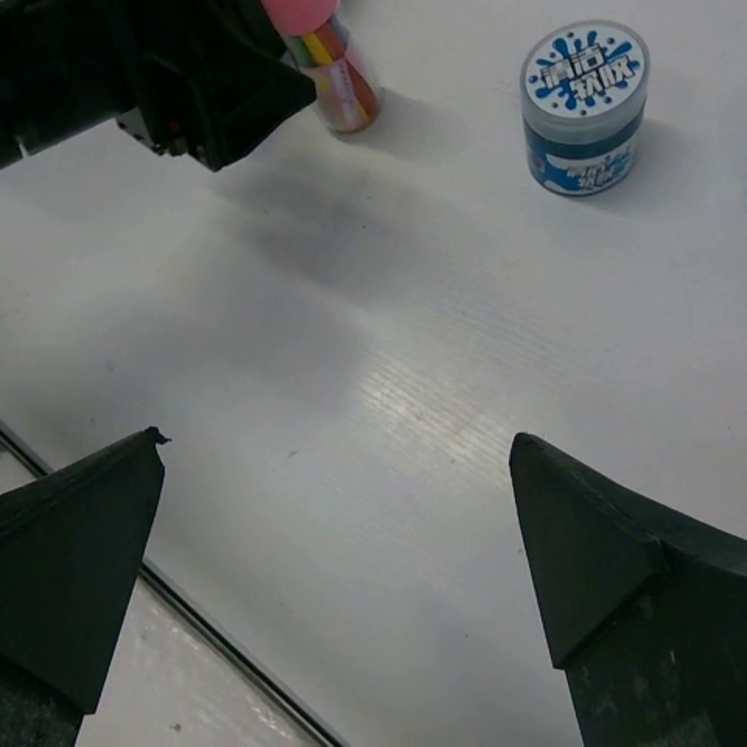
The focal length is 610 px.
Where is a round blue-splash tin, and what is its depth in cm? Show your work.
Location: (584, 78)
Opposite edges: (523, 108), (643, 108)
Span in the image = 643 - 523 = 120 px
Physical span ≈ 6.0 cm
Depth = focal length × physical span / span in the image = 610 × 6.0 / 120 = 30.5 cm
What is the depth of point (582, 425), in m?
0.33
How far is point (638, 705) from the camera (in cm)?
8.2
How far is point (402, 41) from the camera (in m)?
0.44
